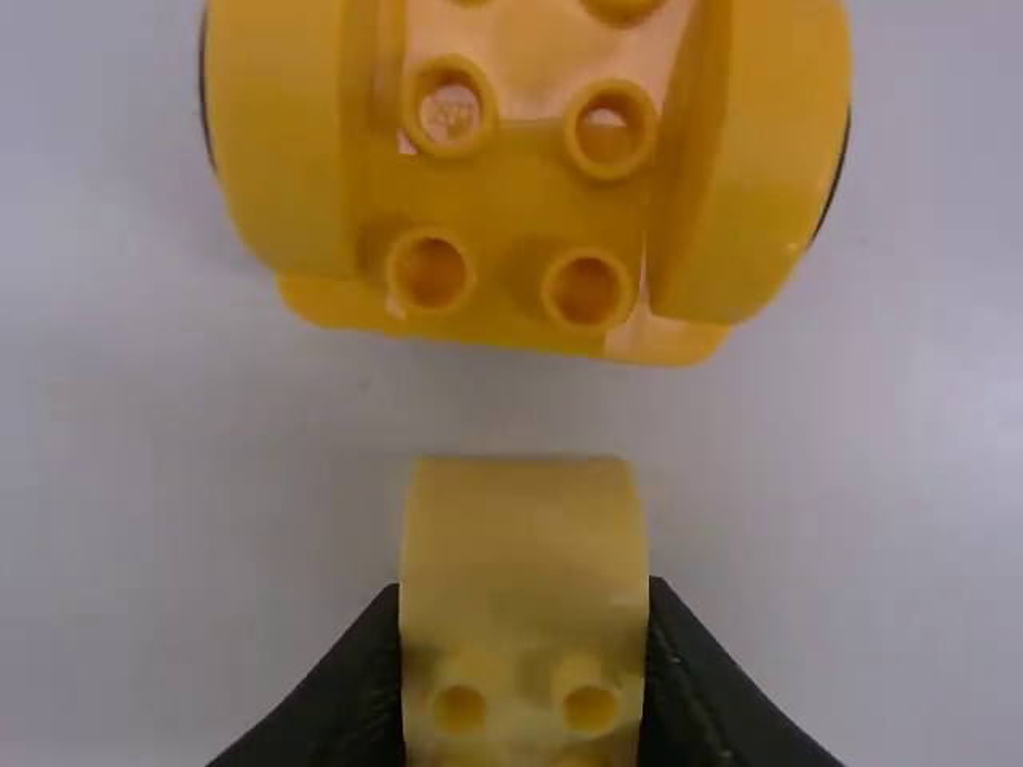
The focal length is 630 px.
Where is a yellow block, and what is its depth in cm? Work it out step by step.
Position in the image: (526, 584)
Edges: (398, 612), (648, 612)
Size in the image = 648 − 398 = 250 px
Actual size ≈ 3.1 cm
Depth = focal length × actual size / size in the image = 630 × 3.1 / 250 = 7.8 cm
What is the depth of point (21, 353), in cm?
8.9
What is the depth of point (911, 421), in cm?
9.8
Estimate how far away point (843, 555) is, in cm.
10.3
